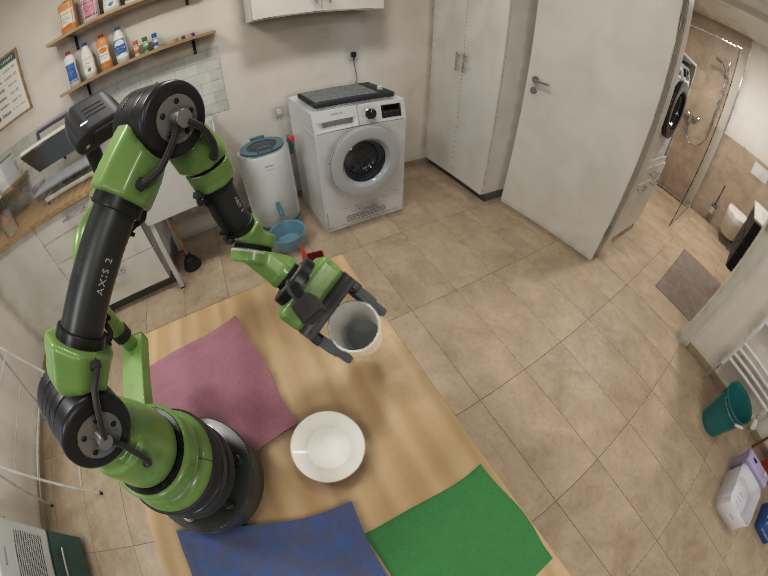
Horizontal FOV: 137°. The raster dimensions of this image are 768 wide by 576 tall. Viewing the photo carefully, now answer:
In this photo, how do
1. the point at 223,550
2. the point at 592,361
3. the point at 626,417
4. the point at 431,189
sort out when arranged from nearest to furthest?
the point at 223,550, the point at 626,417, the point at 592,361, the point at 431,189

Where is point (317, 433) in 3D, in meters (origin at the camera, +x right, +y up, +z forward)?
(-0.099, -0.218, 0.439)

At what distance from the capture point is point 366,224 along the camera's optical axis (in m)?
2.21

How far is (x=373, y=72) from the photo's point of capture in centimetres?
201.7

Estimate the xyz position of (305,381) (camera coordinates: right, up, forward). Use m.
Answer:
(-0.130, -0.155, 0.506)

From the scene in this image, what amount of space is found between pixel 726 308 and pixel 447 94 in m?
2.48

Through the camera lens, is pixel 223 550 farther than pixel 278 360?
No

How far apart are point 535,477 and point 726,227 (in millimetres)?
3781

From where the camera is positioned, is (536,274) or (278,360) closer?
(278,360)

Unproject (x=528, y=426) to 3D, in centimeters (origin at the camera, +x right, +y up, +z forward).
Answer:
(65.6, -62.9, 126.2)

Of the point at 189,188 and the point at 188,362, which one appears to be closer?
the point at 188,362

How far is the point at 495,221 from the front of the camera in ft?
7.42

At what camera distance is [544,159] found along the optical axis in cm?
191.9

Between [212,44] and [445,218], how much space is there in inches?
78.82

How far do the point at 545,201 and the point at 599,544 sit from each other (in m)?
2.16

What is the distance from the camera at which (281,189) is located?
1927 millimetres

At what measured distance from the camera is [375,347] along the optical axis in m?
0.45

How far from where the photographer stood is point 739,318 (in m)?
1.04

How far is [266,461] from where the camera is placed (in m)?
0.41

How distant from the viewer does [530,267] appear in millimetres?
1939

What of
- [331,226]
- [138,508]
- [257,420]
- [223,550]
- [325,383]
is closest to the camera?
[223,550]

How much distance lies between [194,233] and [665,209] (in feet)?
15.72

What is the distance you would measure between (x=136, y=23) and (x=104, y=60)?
11.16 inches
